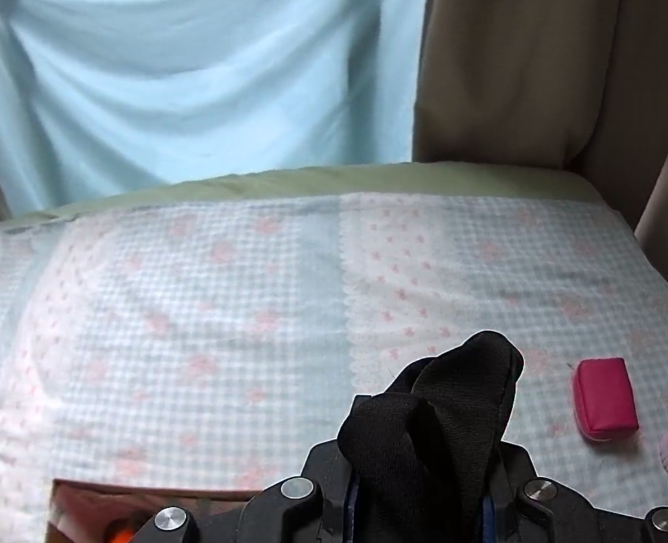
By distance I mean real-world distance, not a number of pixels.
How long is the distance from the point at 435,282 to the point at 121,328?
0.48m

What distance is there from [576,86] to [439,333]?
555 mm

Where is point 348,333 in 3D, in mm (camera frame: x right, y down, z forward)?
(18, 81, 550)

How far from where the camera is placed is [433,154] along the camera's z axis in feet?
2.85

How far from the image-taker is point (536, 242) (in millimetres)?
638

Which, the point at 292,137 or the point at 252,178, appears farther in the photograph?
the point at 292,137

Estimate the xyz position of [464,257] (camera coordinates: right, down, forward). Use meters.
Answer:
(0.199, -0.023, 0.627)

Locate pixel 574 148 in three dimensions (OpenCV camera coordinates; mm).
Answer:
(499, -276, 771)

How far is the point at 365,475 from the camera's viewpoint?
0.261ft

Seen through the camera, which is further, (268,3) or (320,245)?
(268,3)

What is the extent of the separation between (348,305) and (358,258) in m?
0.09

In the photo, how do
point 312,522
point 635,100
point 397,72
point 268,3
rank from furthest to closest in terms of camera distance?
point 397,72 → point 268,3 → point 635,100 → point 312,522

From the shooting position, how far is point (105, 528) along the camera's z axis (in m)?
0.37

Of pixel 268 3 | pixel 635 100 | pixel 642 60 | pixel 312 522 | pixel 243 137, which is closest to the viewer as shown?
pixel 312 522

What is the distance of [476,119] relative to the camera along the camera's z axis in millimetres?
774

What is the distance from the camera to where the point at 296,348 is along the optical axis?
540 mm

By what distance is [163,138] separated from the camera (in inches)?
39.66

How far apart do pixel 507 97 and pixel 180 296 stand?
2.229 feet

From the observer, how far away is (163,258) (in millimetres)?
686

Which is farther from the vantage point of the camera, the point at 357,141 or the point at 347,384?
the point at 357,141

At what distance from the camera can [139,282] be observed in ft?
2.13

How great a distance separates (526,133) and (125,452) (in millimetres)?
879

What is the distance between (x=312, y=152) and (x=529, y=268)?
2.173 feet
